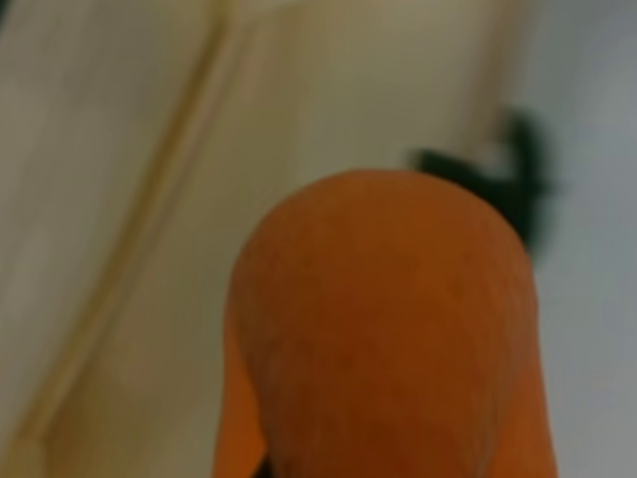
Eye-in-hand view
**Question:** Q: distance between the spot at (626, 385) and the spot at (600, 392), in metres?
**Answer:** 0.009 m.

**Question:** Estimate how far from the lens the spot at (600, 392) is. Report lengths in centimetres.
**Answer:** 30.6 cm.

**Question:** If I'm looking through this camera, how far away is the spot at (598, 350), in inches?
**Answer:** 12.2 in.

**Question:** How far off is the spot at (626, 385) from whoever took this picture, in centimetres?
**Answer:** 30.3 cm.

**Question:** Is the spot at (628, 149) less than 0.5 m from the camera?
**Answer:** Yes.

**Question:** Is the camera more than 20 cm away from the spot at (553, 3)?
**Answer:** Yes.

